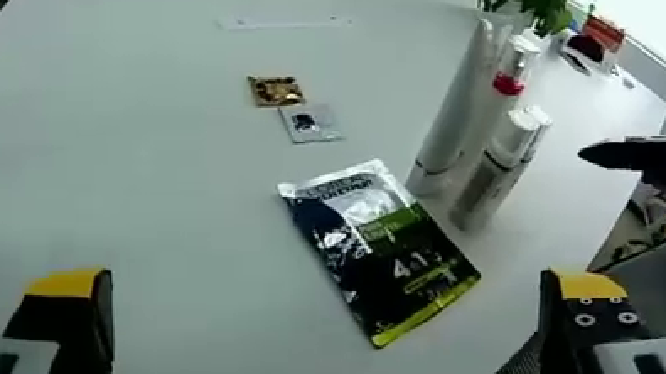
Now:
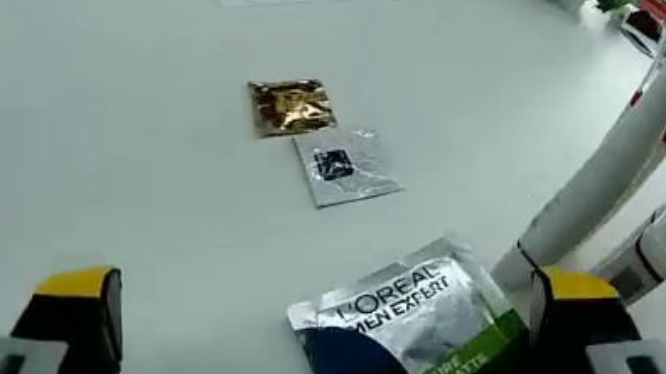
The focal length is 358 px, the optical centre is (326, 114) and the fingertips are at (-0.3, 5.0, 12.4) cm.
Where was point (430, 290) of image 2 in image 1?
[362, 185]
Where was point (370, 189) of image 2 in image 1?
[327, 136]
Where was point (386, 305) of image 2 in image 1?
[335, 190]
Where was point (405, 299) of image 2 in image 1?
[346, 188]
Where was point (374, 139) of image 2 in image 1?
[329, 110]
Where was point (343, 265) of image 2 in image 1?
[309, 170]
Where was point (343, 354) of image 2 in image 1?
[310, 211]
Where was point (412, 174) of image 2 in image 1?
[353, 130]
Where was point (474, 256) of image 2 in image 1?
[392, 171]
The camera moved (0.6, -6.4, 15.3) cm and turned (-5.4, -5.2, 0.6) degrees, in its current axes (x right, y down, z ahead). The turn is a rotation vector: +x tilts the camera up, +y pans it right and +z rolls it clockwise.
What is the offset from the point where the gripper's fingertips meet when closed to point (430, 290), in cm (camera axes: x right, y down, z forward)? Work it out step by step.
Same point in image 1: (362, 185)
Lens distortion: too large to triangulate
Depth ≈ 17.9 cm
Right of the camera ≈ 5.9 cm
Down from the camera ≈ 10.0 cm
From the fingertips = (right, down, depth) − fingertips = (5.9, 10.0, 17.9) − (-0.3, 5.0, 12.4) = (6.2, 5.0, 5.5) cm
If I closed now, would that point be between the fingertips? no
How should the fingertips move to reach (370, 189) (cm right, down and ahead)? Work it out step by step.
Same point in image 1: (327, 136)
Lens distortion: small
Without the rotation = (327, 136) rotated by (5.4, 5.2, -0.6) degrees = (360, 102)
Parallax in y = 102 − 189 = -87 px
Pixels from centre = 102 − 114 = -12 px
Depth = (focal length × move down − pixels from centre × move ahead) ÷ parallax = (358 × (-6.4) − (-12) × 15.3) ÷ (-87) = (-2291.2 − (-183.6)) ÷ (-87) = -2107.6 ÷ (-87) = 24.2 cm
Right of the camera = (x − centre x) × depth ÷ focal length = (370 − 326) × 24.2 ÷ 358 = 3.0 cm
Down from the camera = (y − centre y) × depth ÷ focal length = (189 − 114) × 24.2 ÷ 358 = 5.1 cm
From the fingertips = (right, down, depth) − fingertips = (3.0, 5.1, 24.2) − (-0.3, 5.0, 12.4) = (3.3, 0.1, 11.8) cm
If I closed now, would that point be between the fingertips? no
